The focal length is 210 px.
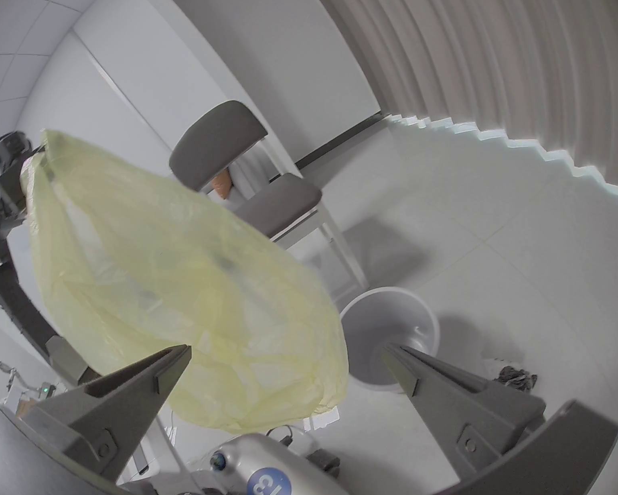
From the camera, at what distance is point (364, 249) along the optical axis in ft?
3.029

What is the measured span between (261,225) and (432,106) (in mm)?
1577

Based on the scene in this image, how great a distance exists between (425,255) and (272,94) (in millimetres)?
1845

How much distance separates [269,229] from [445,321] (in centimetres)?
58.0

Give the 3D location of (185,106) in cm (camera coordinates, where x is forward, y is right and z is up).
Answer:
(145.1, -109.3, 128.7)

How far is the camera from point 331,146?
2.020 m

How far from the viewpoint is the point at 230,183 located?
1285mm

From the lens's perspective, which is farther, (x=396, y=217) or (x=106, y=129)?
(x=106, y=129)

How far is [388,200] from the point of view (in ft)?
3.508

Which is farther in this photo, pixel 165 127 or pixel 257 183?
pixel 165 127

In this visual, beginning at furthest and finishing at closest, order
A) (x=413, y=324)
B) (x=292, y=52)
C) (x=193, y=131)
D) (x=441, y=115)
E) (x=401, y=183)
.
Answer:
1. (x=292, y=52)
2. (x=441, y=115)
3. (x=401, y=183)
4. (x=193, y=131)
5. (x=413, y=324)

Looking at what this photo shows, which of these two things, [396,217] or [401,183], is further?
[401,183]

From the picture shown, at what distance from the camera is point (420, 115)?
141.6cm

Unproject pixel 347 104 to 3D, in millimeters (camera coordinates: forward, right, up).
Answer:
(1798, 413, 1398)

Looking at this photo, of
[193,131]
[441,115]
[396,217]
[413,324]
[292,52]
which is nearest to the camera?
[413,324]

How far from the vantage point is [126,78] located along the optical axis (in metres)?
1.129

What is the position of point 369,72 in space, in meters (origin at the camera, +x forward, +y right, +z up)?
(1.580, 0.615, 1.625)

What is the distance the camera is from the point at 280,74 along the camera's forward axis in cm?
153.3

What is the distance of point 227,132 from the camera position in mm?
665

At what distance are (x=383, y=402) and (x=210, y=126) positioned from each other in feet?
3.441

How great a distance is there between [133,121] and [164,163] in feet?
1.795

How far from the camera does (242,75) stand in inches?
57.98

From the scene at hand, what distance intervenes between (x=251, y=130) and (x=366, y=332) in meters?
0.775
